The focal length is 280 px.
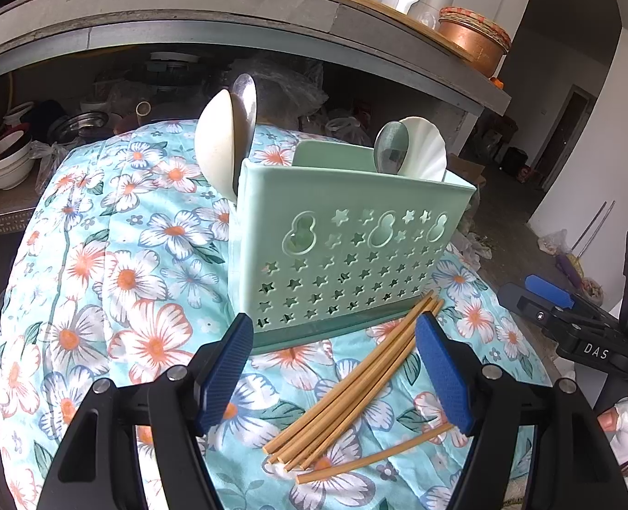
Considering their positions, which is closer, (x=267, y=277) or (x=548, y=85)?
(x=267, y=277)

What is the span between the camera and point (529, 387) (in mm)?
64

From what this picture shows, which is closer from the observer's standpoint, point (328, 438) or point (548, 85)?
point (328, 438)

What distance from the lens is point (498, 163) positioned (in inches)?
140.21

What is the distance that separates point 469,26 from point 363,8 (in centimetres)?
35.4

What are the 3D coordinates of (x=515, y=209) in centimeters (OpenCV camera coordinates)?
(211.1, -47.4, 238.8)

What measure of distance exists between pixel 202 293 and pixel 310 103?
0.494m

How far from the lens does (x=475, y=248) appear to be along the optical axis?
1415mm

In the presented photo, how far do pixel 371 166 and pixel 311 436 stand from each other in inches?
8.19

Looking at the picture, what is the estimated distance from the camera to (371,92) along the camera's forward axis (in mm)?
811

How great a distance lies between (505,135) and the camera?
341.2 centimetres

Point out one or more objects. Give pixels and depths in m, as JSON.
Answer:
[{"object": "floral cloth", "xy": [118, 275], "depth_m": 0.193}, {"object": "mint green perforated utensil basket", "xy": [347, 248], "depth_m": 0.177}]

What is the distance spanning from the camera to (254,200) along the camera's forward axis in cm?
13.1

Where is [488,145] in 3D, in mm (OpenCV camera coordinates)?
(2587, -1645, 3410)

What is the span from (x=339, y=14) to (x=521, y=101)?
482.7 cm

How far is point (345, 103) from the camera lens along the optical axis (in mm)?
890

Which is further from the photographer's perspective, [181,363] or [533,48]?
[533,48]

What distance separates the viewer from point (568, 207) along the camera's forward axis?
5.618ft
